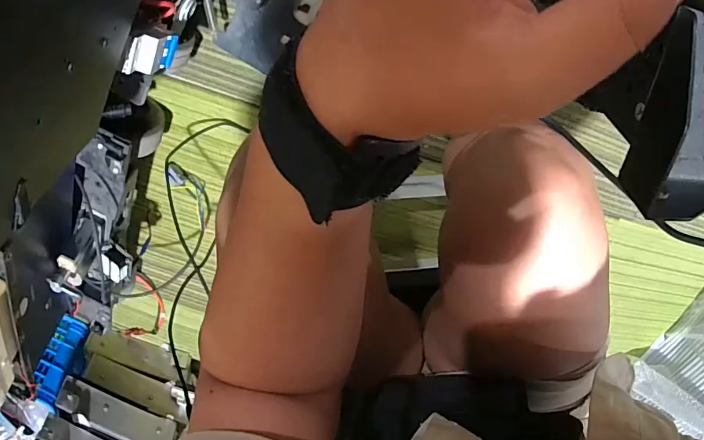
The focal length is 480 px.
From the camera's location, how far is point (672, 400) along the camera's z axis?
2.930 feet

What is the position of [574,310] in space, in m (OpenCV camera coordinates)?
(0.140, 0.062, 0.285)

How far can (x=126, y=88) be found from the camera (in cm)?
53.7

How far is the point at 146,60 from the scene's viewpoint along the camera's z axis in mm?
414

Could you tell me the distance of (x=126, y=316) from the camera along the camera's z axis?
3.302 feet

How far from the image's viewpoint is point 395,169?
0.471 ft

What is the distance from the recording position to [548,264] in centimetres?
26.8

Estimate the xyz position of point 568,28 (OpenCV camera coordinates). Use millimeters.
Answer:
(42, -37, 82)

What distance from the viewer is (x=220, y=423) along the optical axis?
0.723 feet

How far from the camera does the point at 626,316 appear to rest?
989 millimetres

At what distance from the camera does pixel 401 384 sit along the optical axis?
37.1 centimetres
